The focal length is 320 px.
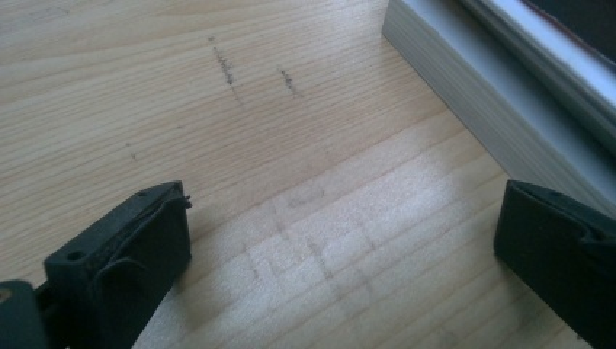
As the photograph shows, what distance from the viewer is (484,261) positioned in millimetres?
96

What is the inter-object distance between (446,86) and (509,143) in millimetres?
30

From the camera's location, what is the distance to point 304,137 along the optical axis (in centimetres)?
11.5

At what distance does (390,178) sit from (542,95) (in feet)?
0.169

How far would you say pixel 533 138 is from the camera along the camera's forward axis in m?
0.094

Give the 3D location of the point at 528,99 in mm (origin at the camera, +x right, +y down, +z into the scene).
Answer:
(67, -23, 95)

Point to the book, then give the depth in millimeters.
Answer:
(464,93), 111 millimeters

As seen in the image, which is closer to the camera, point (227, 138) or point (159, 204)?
point (159, 204)

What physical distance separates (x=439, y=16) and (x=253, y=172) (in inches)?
3.43

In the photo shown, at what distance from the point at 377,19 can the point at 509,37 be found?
63 millimetres

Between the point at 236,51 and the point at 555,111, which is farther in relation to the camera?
the point at 236,51

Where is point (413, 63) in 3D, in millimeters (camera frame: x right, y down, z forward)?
(43, -45, 128)

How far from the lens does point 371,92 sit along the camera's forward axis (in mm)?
124

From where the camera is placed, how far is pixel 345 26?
141 millimetres

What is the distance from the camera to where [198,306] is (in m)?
0.091

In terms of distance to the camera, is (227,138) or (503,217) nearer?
(503,217)

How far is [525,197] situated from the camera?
7.6cm

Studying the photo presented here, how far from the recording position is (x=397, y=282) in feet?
0.306
